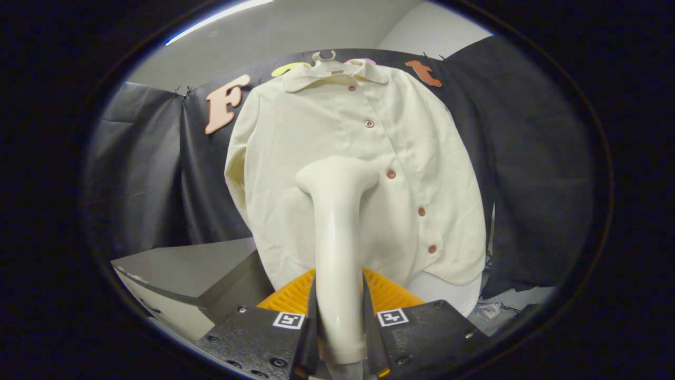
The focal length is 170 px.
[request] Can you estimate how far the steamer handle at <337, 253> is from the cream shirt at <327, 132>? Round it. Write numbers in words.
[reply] twenty-one centimetres
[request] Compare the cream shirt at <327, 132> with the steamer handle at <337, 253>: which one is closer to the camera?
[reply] the steamer handle
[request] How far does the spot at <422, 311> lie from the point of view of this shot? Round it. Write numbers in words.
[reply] six centimetres
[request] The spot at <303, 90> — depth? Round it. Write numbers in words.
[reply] twenty-six centimetres
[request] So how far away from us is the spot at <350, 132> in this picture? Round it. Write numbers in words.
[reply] twenty-six centimetres
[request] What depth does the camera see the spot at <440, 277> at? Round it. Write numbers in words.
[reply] twenty-four centimetres
